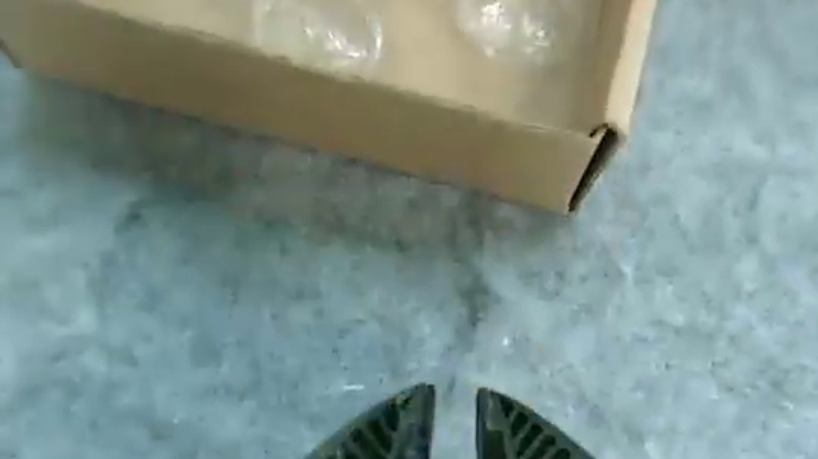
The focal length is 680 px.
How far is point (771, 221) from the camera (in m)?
0.193
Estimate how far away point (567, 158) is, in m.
0.157
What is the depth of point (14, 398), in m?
0.151
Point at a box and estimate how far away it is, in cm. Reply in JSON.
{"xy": [380, 126], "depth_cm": 16.4}
